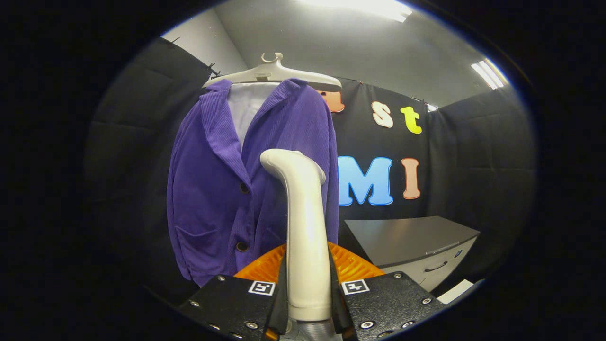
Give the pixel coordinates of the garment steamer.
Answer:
(303, 222)

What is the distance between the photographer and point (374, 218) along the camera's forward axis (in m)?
0.786

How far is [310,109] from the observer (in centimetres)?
27.9

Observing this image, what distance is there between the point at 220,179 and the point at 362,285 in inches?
10.30

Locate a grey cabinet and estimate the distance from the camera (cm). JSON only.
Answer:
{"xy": [416, 241], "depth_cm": 33.2}

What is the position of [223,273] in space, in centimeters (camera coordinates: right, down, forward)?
(-17.8, 23.5, 22.8)

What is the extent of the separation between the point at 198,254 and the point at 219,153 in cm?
25.0

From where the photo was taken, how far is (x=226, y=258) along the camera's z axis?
233 millimetres

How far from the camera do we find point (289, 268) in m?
0.087

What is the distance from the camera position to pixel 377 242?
36.0 centimetres

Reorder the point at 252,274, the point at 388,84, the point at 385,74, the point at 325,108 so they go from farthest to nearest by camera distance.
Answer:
the point at 388,84
the point at 385,74
the point at 325,108
the point at 252,274

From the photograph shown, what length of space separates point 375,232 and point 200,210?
0.473m

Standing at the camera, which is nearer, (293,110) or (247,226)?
(247,226)

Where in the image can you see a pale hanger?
(272, 73)

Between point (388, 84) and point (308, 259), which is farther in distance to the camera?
point (388, 84)

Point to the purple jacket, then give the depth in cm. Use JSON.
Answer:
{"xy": [227, 189], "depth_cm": 24.0}

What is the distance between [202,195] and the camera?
0.239 m

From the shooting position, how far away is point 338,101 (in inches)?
34.11

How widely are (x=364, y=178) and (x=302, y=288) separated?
0.807 m

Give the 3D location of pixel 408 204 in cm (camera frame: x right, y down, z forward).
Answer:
(64.4, 20.6, 82.4)

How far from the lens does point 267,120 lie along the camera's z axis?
0.852 feet
